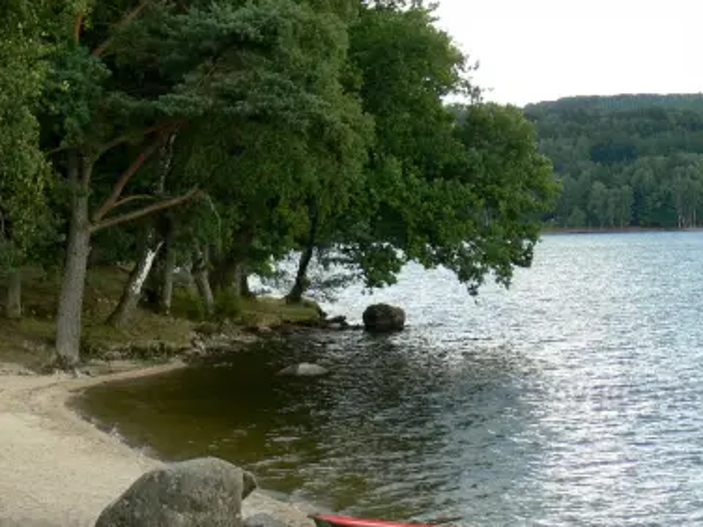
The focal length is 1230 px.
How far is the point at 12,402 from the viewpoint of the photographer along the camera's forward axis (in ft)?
89.8

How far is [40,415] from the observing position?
2623 centimetres

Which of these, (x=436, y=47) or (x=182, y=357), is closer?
(x=182, y=357)

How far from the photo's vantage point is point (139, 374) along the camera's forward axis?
34.9m

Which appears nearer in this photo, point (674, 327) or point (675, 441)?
point (675, 441)

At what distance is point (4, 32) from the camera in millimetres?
15109

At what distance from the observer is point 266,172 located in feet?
111

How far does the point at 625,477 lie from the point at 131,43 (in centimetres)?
1778

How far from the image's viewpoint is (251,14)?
31.1 meters

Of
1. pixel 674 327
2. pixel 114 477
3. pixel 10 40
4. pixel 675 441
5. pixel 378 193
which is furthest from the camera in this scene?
pixel 674 327

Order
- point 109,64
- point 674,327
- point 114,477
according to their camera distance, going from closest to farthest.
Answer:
1. point 114,477
2. point 109,64
3. point 674,327

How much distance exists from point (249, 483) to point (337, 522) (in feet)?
6.76

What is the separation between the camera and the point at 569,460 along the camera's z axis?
25005mm

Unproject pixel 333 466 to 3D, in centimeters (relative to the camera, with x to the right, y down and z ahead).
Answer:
(-34, 391, 2392)

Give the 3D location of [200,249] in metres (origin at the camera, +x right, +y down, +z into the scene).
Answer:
(-5.57, -0.52, 45.81)

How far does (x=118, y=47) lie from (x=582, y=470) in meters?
17.0

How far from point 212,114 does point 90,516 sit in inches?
657

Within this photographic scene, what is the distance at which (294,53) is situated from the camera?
3193 centimetres

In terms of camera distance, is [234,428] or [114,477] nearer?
[114,477]

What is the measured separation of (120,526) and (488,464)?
33.8 ft

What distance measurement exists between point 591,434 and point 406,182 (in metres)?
22.4

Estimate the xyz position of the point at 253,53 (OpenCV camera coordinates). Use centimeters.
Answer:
(-252, -541, 3167)

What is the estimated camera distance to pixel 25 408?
88.3 ft
